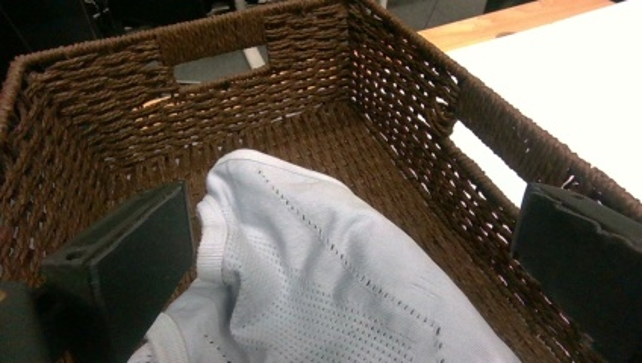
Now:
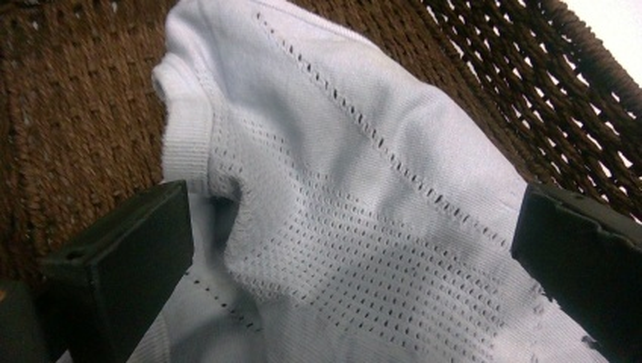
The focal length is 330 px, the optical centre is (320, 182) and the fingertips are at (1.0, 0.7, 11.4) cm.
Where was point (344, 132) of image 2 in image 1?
[311, 241]
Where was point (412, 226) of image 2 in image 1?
[354, 302]
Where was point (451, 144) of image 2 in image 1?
[378, 245]
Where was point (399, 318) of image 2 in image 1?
out of view
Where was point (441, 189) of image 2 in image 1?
[369, 276]
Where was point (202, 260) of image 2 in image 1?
[217, 330]
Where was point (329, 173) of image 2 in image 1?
[302, 268]
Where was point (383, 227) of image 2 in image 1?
[336, 304]
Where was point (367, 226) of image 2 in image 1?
[326, 304]
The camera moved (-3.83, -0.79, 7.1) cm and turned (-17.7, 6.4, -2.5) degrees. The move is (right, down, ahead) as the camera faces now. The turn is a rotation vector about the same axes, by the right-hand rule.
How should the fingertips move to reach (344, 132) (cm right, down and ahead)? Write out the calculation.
Match in image 1: (311, 241)
Lens distortion: small
Corrected for the turn = (311, 241) rotated by (17.7, -6.4, 2.5) degrees = (273, 137)
Shift in x = 273 − 344 = -71 px
Pixels from centre = 273 − 320 = -47 px
Depth = (focal length × move right − pixels from centre × move ahead) ÷ shift = (330 × (-3.83) − (-47) × 7.1) ÷ (-71) = (-1263.9 − (-333.7)) ÷ (-71) = -930.2 ÷ (-71) = 13.1 cm
Right of the camera = (x − centre x) × depth ÷ focal length = (344 − 320) × 13.1 ÷ 330 = 1.0 cm
Down from the camera = (y − centre y) × depth ÷ focal length = (132 − 182) × 13.1 ÷ 330 = -2.0 cm
From the fingertips = (right, down, depth) − fingertips = (1.0, -2.0, 13.1) − (1.0, 0.7, 11.4) = (0.0, -2.7, 1.7) cm
Is that point where the fingertips would close? no
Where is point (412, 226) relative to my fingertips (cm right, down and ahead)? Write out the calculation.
Match in image 1: (354, 302)
Lens distortion: small
Corrected for the turn = (354, 302) rotated by (17.7, -6.4, 2.5) degrees = (313, 195)
Shift in x = 313 − 412 = -99 px
Pixels from centre = 313 − 320 = -7 px
Depth = (focal length × move right − pixels from centre × move ahead) ÷ shift = (330 × (-3.83) − (-7) × 7.1) ÷ (-99) = (-1263.9 − (-49.7)) ÷ (-99) = -1214.2 ÷ (-99) = 12.3 cm
Right of the camera = (x − centre x) × depth ÷ focal length = (412 − 320) × 12.3 ÷ 330 = 3.4 cm
Down from the camera = (y − centre y) × depth ÷ focal length = (226 − 182) × 12.3 ÷ 330 = 1.6 cm
From the fingertips = (right, down, depth) − fingertips = (3.4, 1.6, 12.3) − (1.0, 0.7, 11.4) = (2.4, 0.9, 0.9) cm
Is that point where the fingertips would close? maybe
